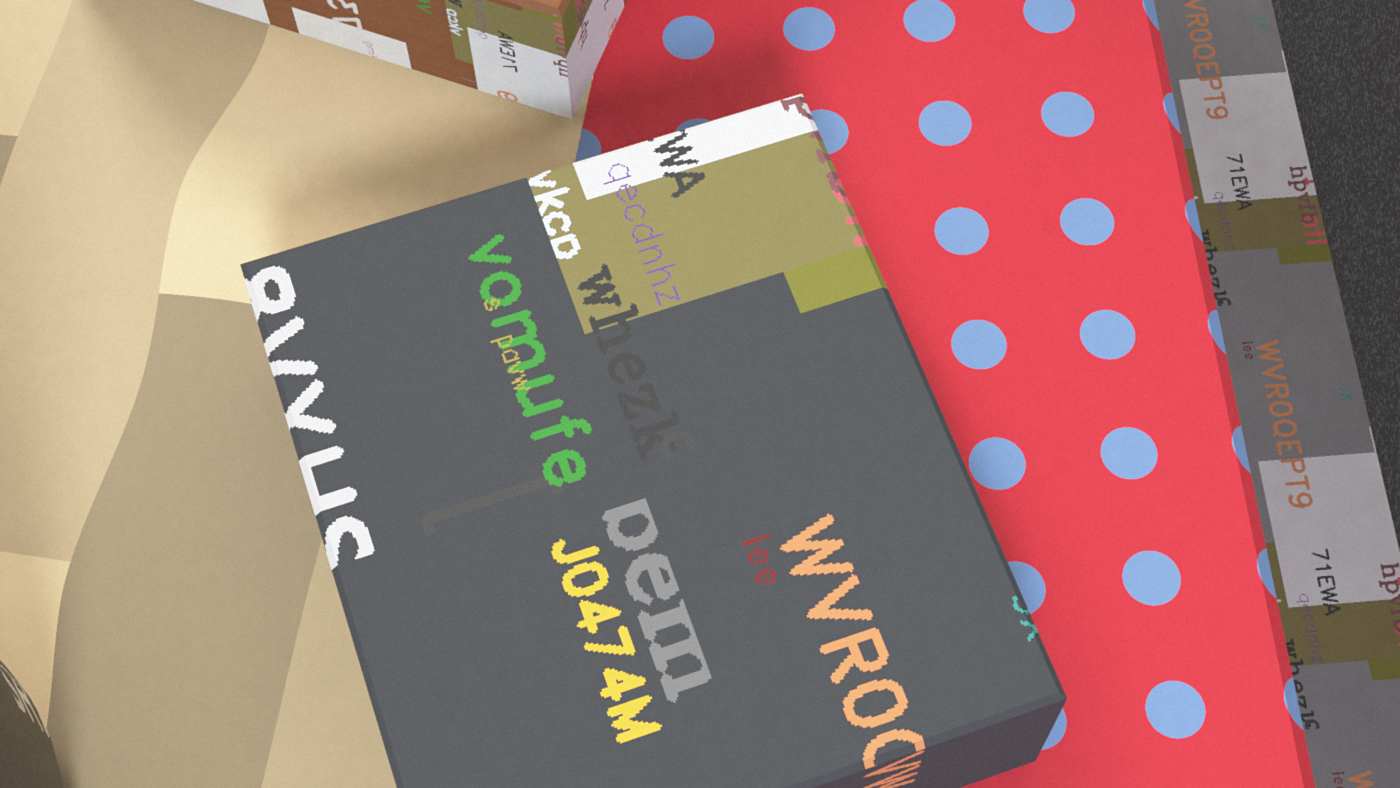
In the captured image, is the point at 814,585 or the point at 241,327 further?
the point at 241,327

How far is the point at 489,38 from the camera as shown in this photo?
28.8 cm

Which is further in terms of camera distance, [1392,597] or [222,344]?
[1392,597]

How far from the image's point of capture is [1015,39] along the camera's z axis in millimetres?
305

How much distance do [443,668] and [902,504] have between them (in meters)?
0.05

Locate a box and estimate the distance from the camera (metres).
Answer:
(649,484), 0.248 metres

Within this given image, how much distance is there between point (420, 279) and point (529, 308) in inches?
0.53

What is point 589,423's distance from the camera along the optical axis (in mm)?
251

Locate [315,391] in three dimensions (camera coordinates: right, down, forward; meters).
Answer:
(-0.044, 0.000, 0.253)

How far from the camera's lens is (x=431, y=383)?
25.3 cm

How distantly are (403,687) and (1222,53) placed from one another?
111.3cm

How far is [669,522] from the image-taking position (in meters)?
0.25

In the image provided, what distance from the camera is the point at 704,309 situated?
25.7cm

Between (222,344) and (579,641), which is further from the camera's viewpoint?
(222,344)

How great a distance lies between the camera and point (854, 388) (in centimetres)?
25.3

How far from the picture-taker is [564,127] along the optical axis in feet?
0.98

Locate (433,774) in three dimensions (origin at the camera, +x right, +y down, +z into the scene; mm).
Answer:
(-28, 41, 234)

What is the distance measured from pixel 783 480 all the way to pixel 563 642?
0.102ft
